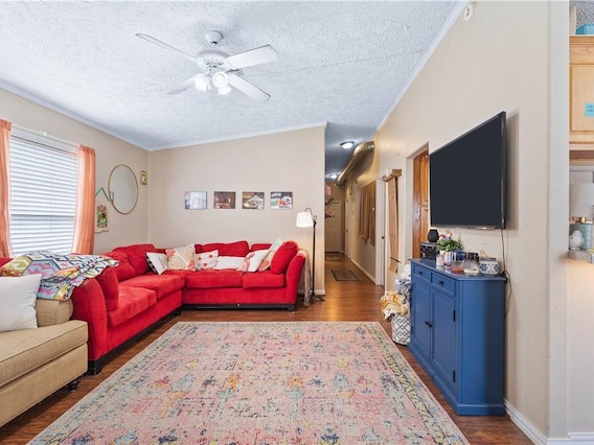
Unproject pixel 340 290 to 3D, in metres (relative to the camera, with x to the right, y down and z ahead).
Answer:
(0.76, 1.23, 5.31)

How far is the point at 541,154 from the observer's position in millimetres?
1689

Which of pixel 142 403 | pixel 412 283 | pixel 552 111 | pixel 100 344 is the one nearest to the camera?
pixel 552 111

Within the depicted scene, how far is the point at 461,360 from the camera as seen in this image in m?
1.94

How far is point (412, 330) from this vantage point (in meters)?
2.86

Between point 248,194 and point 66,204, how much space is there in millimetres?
2560

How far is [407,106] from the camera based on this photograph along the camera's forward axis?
3.87 metres

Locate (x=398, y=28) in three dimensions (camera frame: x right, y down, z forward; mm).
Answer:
(874, -1677, 2592)

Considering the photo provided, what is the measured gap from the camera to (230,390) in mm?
2124

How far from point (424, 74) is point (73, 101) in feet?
12.7

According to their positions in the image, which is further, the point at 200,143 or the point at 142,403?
the point at 200,143

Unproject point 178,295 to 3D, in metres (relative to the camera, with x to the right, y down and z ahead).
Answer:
(-1.61, 0.98, 3.90)

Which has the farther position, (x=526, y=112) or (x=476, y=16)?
(x=476, y=16)

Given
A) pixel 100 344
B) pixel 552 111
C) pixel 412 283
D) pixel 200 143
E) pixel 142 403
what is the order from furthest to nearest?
pixel 200 143, pixel 412 283, pixel 100 344, pixel 142 403, pixel 552 111

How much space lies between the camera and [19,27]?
199 cm

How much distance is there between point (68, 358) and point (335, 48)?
3349 millimetres

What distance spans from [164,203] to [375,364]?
4285 millimetres

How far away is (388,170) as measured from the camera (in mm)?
4805

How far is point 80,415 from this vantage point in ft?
5.94

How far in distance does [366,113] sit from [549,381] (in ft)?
13.2

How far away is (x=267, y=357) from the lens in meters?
2.65

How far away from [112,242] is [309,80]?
349 centimetres

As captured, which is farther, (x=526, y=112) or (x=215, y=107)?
(x=215, y=107)
